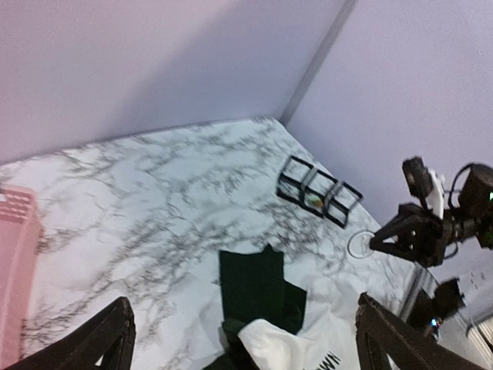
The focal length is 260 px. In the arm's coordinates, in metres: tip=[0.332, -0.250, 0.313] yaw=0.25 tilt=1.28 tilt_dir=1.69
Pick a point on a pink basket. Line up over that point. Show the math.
Pink basket: at (19, 219)
Spot straight below the gripper: (155, 367)
Gap right in the picture ≈ -0.268 m
Gap up in the picture ≈ 0.153 m
Picture right, in the arm's axes = (cos(yaw), sin(yaw)) = (cos(0.25), sin(0.25)) = (0.969, 0.247)
Picture up, in the arm's axes = (-sin(yaw), cos(yaw)) = (-0.247, 0.969)
Move = gap right × picture right + gap up × picture up = -0.268 × (0.969, 0.247) + 0.153 × (-0.247, 0.969) = (-0.297, 0.082) m
Goal = tip + move = (0.332, -0.250) + (-0.297, 0.082) = (0.035, -0.168) m
Distance to move = √((-0.297)² + 0.082²) = 0.308 m
Lined up before the move (within 0.02 m)? 0.308 ≥ 0.02, so no
